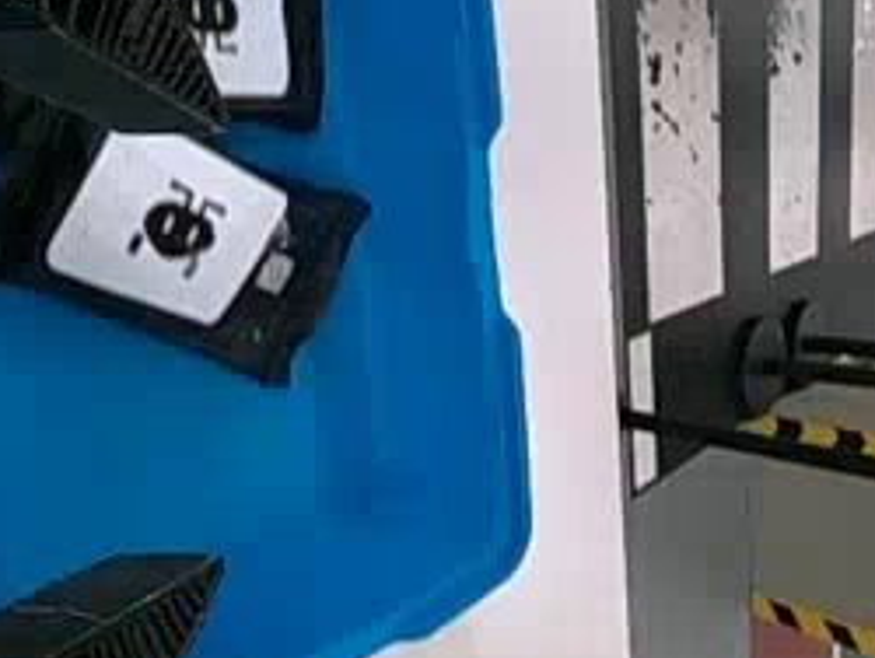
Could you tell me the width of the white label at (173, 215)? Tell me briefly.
The true width of the white label at (173, 215) is 62 mm.
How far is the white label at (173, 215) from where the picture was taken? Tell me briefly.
The white label at (173, 215) has a depth from the camera of 250 mm.
